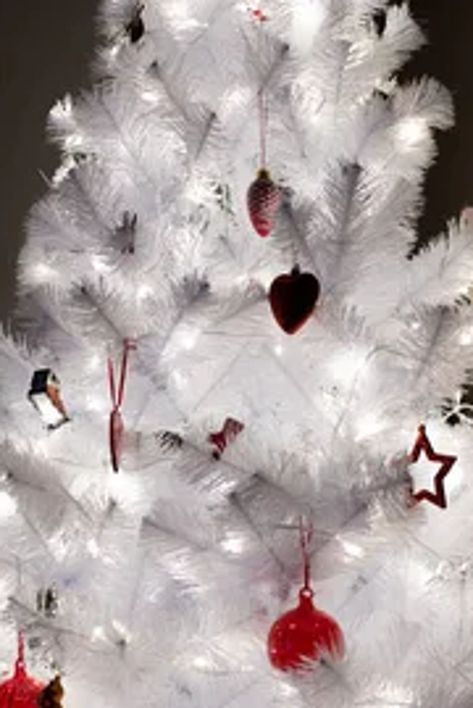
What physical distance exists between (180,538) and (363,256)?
0.37m

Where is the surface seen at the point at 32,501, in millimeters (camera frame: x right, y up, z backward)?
(-232, -168, -1483)

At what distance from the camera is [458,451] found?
4.93 ft

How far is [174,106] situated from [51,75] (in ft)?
6.75

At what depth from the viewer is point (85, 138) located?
5.30 feet

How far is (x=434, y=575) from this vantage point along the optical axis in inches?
57.7

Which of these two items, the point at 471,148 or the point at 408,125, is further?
the point at 471,148

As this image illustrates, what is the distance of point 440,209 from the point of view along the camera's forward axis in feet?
9.25

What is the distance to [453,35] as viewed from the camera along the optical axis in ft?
8.88

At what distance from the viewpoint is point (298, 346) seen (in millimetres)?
1465

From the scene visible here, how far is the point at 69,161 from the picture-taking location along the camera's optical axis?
169 centimetres

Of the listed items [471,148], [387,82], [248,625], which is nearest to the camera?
[248,625]

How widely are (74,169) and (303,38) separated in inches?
12.5

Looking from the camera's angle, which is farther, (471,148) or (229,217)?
(471,148)

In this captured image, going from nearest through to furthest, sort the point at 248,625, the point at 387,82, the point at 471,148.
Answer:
1. the point at 248,625
2. the point at 387,82
3. the point at 471,148

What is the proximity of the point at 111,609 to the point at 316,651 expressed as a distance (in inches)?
10.7

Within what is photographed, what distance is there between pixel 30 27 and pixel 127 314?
7.42ft

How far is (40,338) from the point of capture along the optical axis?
155 centimetres

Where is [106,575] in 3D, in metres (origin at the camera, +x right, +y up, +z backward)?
(-0.14, -0.25, -1.45)

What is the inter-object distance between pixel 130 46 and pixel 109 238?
33 centimetres

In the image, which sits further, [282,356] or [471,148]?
[471,148]

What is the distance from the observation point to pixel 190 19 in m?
1.62

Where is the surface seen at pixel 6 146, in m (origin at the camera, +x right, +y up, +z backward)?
(-0.61, 0.55, -3.46)
